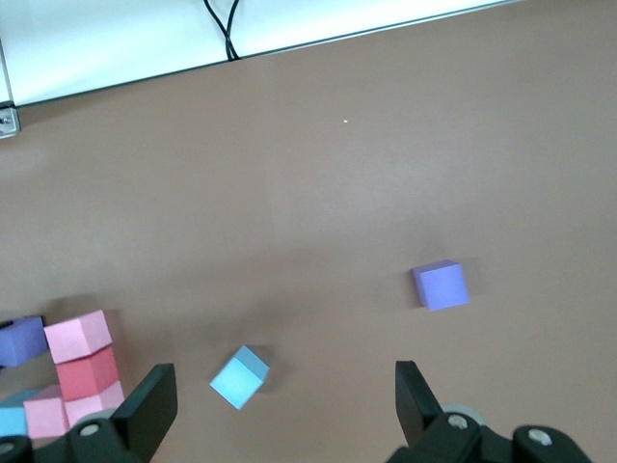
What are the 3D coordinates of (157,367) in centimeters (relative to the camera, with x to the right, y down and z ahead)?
(-5.9, 5.2, 14.2)

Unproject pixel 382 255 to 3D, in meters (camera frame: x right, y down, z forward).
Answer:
(0.117, 0.036, 0.612)

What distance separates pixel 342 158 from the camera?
0.610 metres

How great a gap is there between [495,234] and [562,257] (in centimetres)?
11.3

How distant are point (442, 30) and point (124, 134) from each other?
1.809 ft

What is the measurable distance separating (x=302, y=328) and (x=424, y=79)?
45.3 centimetres

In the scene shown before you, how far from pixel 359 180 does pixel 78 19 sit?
1.805ft

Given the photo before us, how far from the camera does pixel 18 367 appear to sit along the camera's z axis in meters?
0.663

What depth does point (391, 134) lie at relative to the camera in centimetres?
60.3

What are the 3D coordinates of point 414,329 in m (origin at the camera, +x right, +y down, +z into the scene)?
(0.170, 0.159, 0.614)

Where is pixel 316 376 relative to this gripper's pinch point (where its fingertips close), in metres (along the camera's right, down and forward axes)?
(0.021, 0.182, 0.464)

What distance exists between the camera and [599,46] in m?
0.576

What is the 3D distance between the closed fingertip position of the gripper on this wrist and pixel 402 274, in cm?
47.6

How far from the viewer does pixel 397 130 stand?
23.72 inches

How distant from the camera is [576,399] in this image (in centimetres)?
60.1

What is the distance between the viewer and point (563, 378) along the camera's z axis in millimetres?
601

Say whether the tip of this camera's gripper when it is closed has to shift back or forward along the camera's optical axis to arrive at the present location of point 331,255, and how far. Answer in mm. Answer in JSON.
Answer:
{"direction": "forward", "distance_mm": 454}

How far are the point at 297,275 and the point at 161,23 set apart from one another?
47.9 cm

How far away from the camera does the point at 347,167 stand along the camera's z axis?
2.002 ft

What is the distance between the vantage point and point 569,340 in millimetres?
598

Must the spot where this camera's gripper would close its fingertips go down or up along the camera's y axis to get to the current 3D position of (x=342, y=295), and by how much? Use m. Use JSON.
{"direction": "down", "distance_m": 0.044}

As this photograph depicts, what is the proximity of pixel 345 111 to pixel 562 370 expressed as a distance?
1.805ft
